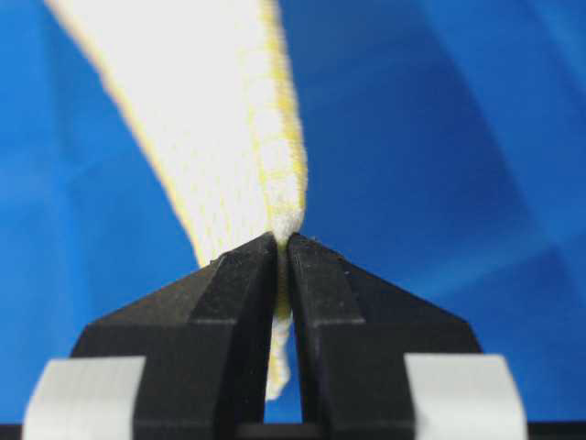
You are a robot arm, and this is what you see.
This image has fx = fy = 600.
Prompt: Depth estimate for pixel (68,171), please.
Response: 33.9 centimetres

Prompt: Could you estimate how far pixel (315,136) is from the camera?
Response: 32.5 centimetres

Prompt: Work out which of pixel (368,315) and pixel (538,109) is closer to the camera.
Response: Pixel (368,315)

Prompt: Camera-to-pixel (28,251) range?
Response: 32.6 centimetres

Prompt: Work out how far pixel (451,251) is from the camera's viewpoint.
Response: 29.0 centimetres

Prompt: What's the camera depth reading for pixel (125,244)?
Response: 31.8 centimetres

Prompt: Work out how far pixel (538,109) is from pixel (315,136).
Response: 11.7 centimetres

